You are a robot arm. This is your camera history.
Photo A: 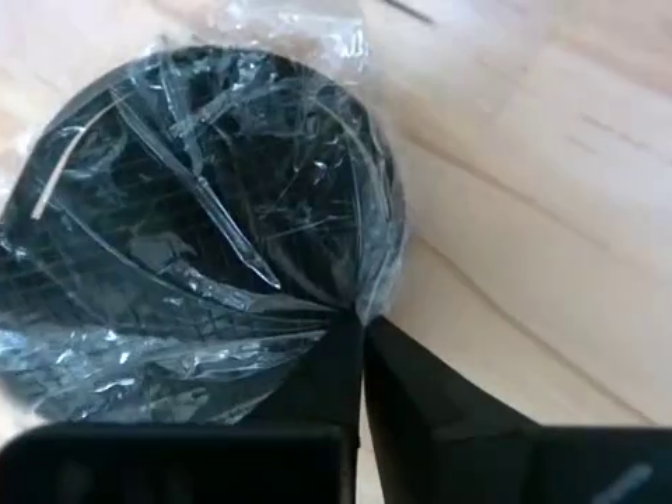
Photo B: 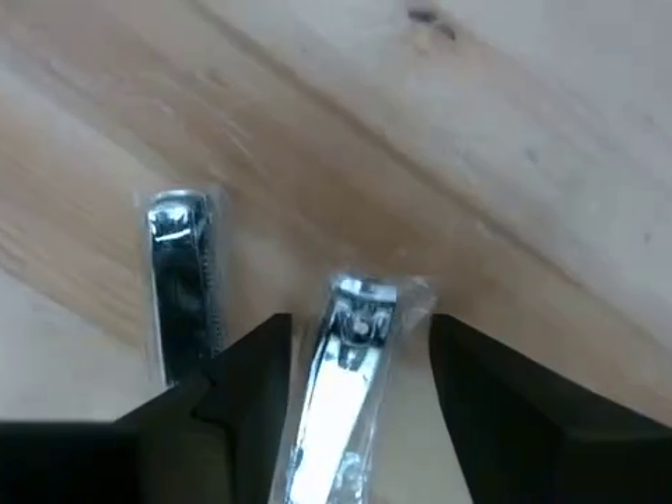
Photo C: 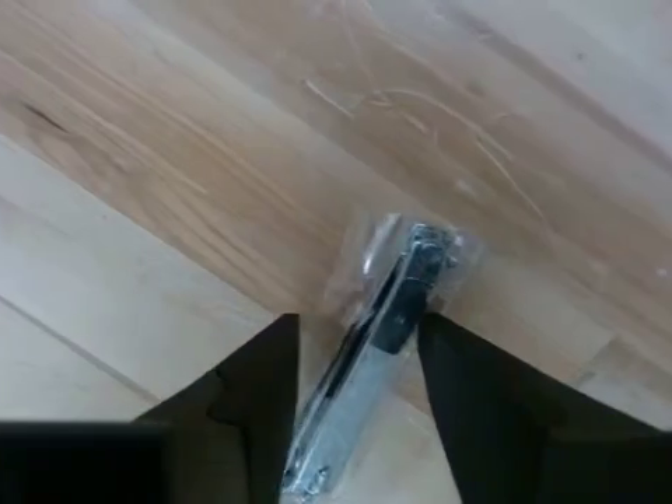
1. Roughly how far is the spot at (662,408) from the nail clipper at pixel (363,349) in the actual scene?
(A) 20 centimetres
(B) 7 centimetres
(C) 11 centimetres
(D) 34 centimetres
(B) 7 centimetres
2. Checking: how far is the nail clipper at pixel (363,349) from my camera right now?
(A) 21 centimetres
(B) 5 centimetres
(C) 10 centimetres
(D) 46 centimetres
(C) 10 centimetres
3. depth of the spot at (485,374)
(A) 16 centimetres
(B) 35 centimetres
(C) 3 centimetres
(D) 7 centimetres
(D) 7 centimetres
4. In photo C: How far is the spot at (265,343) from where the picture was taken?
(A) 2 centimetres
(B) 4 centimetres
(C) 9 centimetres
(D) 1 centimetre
(C) 9 centimetres
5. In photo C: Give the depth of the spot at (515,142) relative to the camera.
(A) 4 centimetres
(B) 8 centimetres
(B) 8 centimetres
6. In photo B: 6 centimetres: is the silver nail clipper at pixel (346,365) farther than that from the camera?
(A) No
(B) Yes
(B) Yes
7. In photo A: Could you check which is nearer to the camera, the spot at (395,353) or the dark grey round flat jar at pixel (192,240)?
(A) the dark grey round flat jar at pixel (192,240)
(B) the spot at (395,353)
(B) the spot at (395,353)
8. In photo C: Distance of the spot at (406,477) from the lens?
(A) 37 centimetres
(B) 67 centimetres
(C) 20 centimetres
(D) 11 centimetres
(D) 11 centimetres
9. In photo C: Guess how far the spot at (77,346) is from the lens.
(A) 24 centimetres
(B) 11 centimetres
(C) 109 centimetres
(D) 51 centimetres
(B) 11 centimetres
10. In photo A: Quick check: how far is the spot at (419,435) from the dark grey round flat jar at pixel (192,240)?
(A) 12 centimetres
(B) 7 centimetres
(B) 7 centimetres
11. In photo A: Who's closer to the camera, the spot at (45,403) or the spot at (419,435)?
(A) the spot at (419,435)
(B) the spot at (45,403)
(A) the spot at (419,435)
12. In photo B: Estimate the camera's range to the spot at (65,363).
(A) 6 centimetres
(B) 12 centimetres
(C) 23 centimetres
(B) 12 centimetres
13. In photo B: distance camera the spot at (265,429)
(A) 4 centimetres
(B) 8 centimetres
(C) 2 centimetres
(B) 8 centimetres
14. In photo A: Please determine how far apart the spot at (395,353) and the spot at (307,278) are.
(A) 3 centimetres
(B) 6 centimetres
(A) 3 centimetres
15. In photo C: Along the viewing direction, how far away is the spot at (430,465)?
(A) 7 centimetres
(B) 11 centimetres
(B) 11 centimetres
